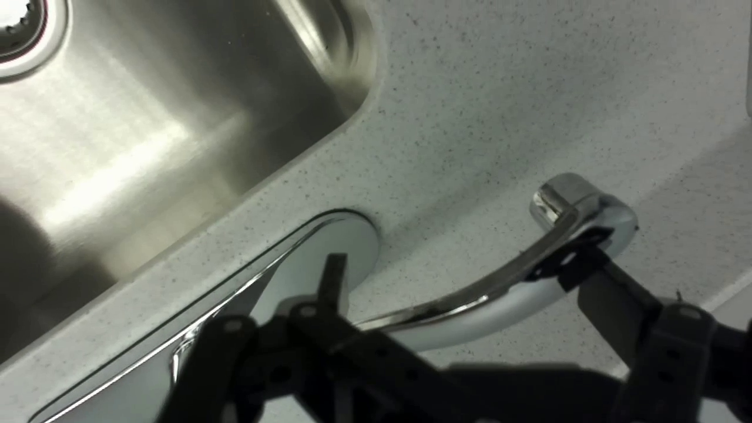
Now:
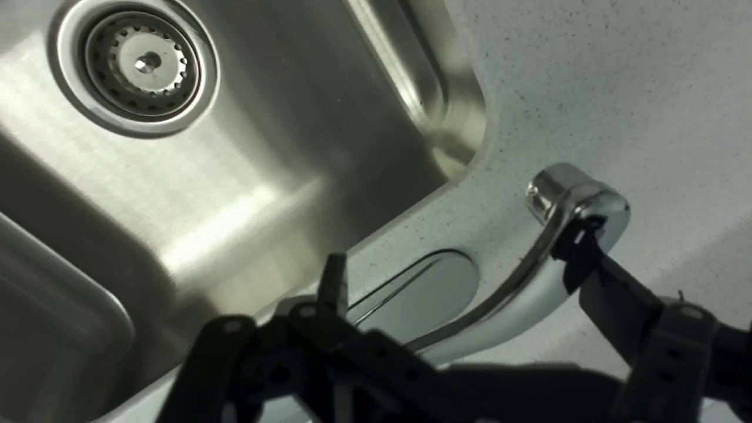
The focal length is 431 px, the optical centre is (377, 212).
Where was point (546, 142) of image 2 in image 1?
[448, 81]
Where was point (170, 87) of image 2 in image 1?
[11, 20]
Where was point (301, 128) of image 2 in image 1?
[186, 76]
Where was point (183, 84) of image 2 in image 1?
[31, 16]
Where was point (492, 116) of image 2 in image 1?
[380, 45]
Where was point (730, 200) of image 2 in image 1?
[659, 155]
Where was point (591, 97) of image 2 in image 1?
[499, 27]
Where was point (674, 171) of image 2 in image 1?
[598, 120]
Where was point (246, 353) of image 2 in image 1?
on the gripper
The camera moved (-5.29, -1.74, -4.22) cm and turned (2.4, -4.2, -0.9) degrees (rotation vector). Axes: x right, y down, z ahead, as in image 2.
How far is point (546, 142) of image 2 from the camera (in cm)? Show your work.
In image 1: (448, 81)
Lens distortion: small
Without the rotation = (448, 81) rotated by (-2.4, 4.2, 0.9) degrees = (482, 100)
Disparity in x = 482 − 546 = -64 px
Pixels from centre = 482 − 377 = 105 px
Depth = (focal length × move right − pixels from centre × move ahead) ÷ disparity = (431 × (-5.29) − 105 × (-4.22)) ÷ (-64) = (-2279.99 − (-443.1)) ÷ (-64) = -1836.89 ÷ (-64) = 28.7 cm
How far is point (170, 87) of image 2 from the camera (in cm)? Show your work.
In image 1: (11, 20)
Lens distortion: small
Without the rotation = (11, 20) rotated by (-2.4, 4.2, 0.9) degrees = (70, 46)
Disparity in x = 70 − 170 = -100 px
Pixels from centre = 70 − 377 = -307 px
Depth = (focal length × move right − pixels from centre × move ahead) ÷ disparity = (431 × (-5.29) − (-307) × (-4.22)) ÷ (-100) = (-2279.99 − 1295.54) ÷ (-100) = -3575.53 ÷ (-100) = 35.8 cm
